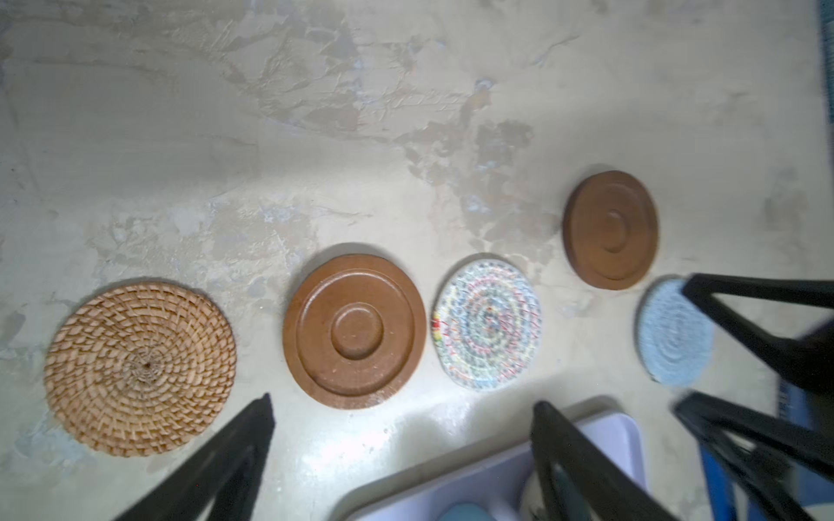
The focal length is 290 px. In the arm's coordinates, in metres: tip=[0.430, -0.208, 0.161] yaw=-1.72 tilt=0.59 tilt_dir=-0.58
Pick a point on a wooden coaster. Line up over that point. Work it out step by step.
Wooden coaster: at (353, 331)
Where the gripper would land: (358, 335)
Offset right in the picture: about -0.003 m
Offset up in the picture: about 0.003 m
Picture right, in the arm's axes = (cos(yaw), sin(yaw)) = (cos(-1.72), sin(-1.72)) = (-0.149, -0.989)
Picture up, in the arm's axes = (-sin(yaw), cos(yaw)) = (0.989, -0.149)
Move = offset right * picture right + offset up * picture up = -0.003 * (-0.149, -0.989) + 0.003 * (0.989, -0.149) = (0.003, 0.003) m
Target = tip + move = (0.430, -0.208) + (0.003, 0.003) = (0.433, -0.205) m
Length of the move = sqrt(0.003^2 + 0.003^2) = 0.004 m
Lined up to begin with (within 0.02 m)? 0.004 < 0.02, so yes
